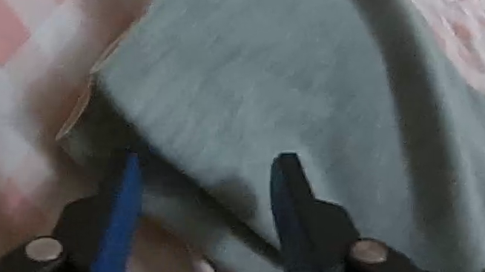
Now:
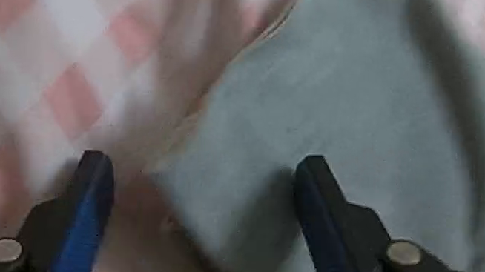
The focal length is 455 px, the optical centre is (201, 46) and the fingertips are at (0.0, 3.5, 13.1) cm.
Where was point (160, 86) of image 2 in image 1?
[83, 16]
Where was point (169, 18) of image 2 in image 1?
out of view
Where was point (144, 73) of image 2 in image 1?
[68, 6]
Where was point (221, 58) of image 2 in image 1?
out of view
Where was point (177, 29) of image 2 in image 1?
out of view
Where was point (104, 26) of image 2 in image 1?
out of view
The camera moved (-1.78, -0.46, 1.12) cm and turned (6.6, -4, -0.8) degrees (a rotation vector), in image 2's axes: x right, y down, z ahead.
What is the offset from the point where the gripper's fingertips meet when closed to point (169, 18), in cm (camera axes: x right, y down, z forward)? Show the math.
Same point in image 1: out of view, so can't triangulate
Depth by eye ≈ 15.3 cm
Right of the camera = (x − centre x) × depth ÷ focal length = (169 − 201) × 15.3 ÷ 455 = -1.1 cm
Down from the camera = (y − centre y) × depth ÷ focal length = (18 − 46) × 15.3 ÷ 455 = -0.9 cm
Offset = (right, down, depth) − fingertips = (-1.1, -0.9, 15.3) − (0.0, 3.5, 13.1) = (-1.1, -4.4, 2.2) cm
Is that point where the fingertips would close? no
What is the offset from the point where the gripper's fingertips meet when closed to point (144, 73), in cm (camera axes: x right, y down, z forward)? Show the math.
Same point in image 1: (68, 6)
Lens distortion: too large to triangulate
Depth by eye ≈ 14.1 cm
Right of the camera = (x − centre x) × depth ÷ focal length = (144 − 201) × 14.1 ÷ 455 = -1.8 cm
Down from the camera = (y − centre y) × depth ÷ focal length = (73 − 46) × 14.1 ÷ 455 = 0.8 cm
Offset = (right, down, depth) − fingertips = (-1.8, 0.8, 14.1) − (0.0, 3.5, 13.1) = (-1.8, -2.7, 1.0) cm
Is that point where the fingertips would close? no
